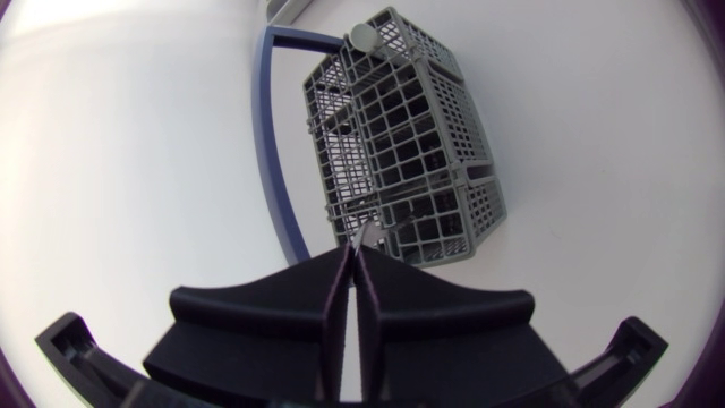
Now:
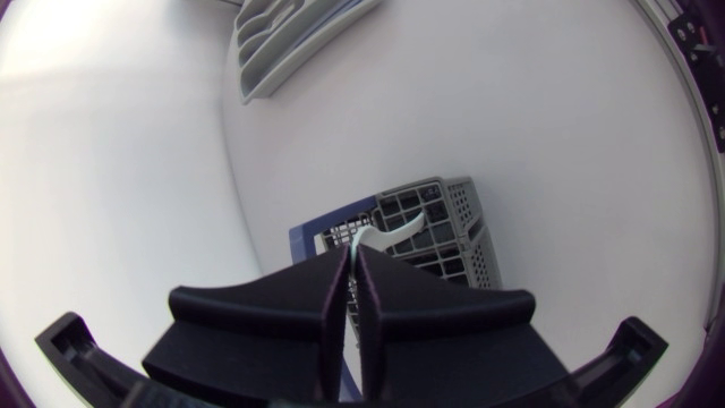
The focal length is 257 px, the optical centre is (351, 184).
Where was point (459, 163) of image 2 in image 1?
[442, 42]
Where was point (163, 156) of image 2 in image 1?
[191, 81]
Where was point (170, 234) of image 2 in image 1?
[187, 144]
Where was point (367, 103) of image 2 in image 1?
[367, 10]
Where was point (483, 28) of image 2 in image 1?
out of view
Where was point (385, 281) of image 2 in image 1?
on the gripper
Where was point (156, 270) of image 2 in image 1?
[168, 174]
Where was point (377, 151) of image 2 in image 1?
hidden
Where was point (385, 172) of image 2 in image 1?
hidden
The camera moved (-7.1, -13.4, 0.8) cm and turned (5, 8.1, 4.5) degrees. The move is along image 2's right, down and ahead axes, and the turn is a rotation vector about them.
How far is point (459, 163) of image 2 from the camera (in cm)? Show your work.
In image 1: (442, 42)
Lens distortion: too large to triangulate
Depth: about 29.2 cm
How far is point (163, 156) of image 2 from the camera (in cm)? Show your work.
In image 1: (191, 81)
Lens distortion: too large to triangulate
Depth: about 52.6 cm
